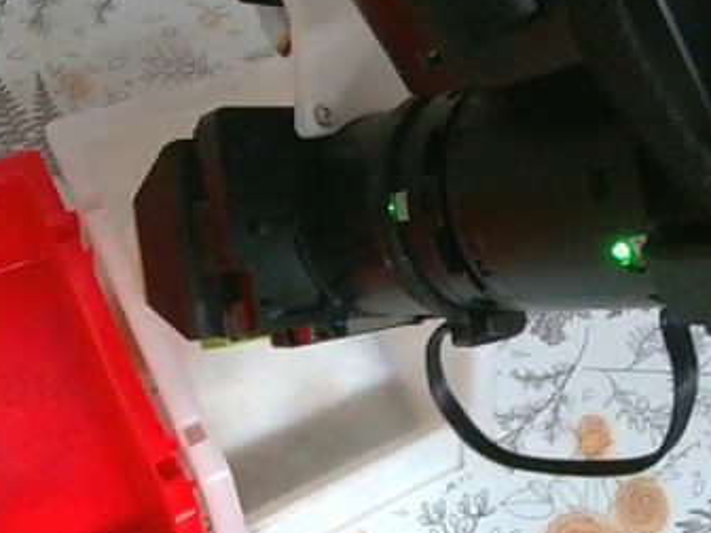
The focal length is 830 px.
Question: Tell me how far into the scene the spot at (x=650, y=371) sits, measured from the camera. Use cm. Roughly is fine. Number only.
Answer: 42

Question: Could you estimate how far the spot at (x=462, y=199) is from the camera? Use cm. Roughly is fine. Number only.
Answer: 18

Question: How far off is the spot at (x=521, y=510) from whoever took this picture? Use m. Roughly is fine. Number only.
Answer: 0.37

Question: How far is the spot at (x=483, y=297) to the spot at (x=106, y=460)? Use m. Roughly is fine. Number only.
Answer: 0.20

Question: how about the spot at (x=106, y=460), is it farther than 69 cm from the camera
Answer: no

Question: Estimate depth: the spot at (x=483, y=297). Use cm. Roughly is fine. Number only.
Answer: 19

